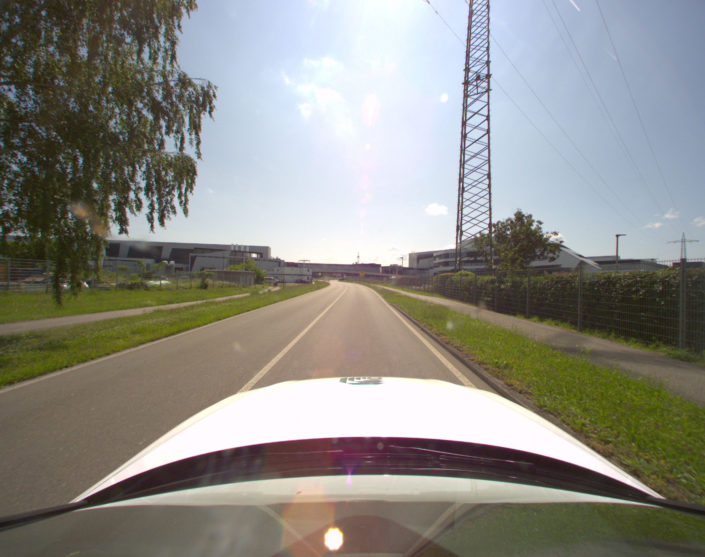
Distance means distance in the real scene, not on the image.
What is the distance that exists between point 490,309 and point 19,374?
15.0 metres

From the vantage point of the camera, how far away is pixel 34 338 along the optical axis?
7.24 meters

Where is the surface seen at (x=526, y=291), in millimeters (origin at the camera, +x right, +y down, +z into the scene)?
(6993, 584, 10881)

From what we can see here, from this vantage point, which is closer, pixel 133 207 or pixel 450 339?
pixel 450 339

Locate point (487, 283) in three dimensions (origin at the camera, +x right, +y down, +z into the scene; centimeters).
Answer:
(747, 35, 1514)

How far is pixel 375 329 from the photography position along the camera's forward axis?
26.2ft

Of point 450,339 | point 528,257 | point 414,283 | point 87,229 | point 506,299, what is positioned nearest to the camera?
point 450,339

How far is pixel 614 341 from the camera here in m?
6.55

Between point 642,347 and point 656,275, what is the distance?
76.7 inches

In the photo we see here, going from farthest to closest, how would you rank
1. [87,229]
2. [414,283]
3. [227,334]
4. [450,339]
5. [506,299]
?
[414,283], [506,299], [87,229], [227,334], [450,339]

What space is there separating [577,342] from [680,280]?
7.26 ft

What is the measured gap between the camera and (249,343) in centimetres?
636

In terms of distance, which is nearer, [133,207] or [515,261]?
[133,207]

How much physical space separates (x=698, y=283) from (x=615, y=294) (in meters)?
1.92

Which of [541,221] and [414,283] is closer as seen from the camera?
[541,221]

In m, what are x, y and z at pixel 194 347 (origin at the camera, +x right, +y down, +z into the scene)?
(-3.72, 1.60, 6.02)

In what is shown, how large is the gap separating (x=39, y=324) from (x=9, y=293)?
11.9 metres

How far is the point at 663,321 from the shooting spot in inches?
245

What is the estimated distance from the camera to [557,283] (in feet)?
31.8

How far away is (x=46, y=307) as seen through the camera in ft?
46.7

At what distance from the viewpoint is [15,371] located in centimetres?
421

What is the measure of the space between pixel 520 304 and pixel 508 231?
524 cm

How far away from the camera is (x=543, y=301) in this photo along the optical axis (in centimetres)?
1031
